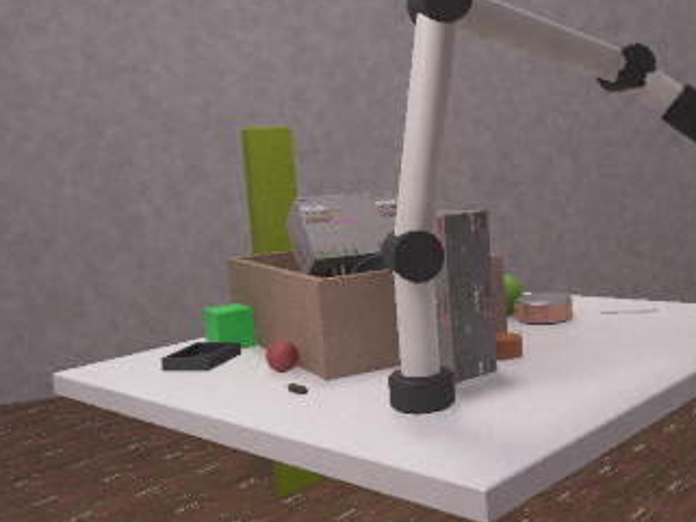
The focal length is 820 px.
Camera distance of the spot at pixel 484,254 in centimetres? ~93 cm
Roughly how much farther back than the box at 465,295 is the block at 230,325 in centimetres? ~28 cm
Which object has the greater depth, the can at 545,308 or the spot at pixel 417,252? The can at 545,308
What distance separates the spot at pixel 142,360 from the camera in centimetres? ~118 cm
